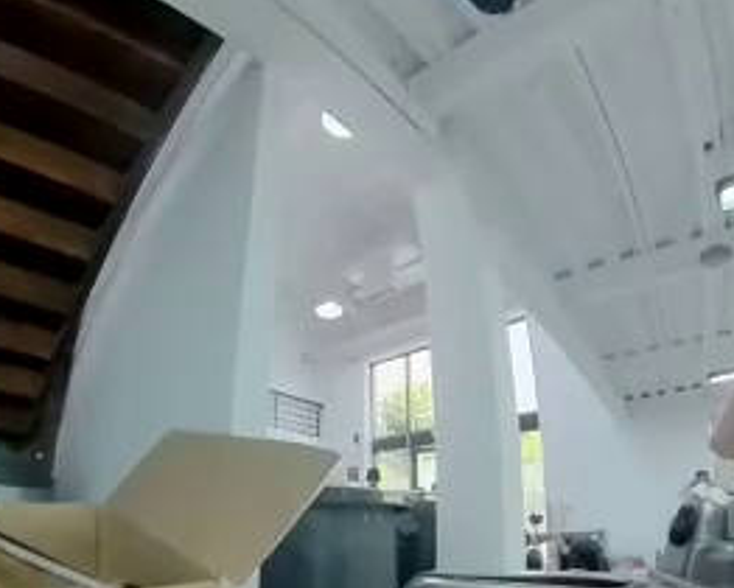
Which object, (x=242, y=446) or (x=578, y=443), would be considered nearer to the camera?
(x=242, y=446)

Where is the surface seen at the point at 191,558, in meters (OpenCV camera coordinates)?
(-0.248, 0.378, 0.492)

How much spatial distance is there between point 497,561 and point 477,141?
1.868m

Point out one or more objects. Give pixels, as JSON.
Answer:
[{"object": "tall window", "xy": [407, 418]}]

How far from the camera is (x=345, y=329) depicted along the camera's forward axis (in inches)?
249.81

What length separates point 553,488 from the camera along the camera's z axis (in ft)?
19.193

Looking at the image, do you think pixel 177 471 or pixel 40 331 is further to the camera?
pixel 40 331

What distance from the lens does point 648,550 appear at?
467.4 centimetres

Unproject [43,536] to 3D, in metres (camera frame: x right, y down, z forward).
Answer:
(-0.668, 0.473, 0.611)

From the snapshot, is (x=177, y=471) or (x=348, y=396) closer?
(x=177, y=471)

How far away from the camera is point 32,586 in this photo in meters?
0.497

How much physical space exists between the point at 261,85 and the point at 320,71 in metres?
0.229

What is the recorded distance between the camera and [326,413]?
6663 mm

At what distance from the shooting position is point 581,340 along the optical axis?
12.167 ft

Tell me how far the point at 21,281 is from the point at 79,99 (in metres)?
0.802

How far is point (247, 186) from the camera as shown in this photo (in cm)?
114.3

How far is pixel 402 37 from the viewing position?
169.2cm

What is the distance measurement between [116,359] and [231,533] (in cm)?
122.9
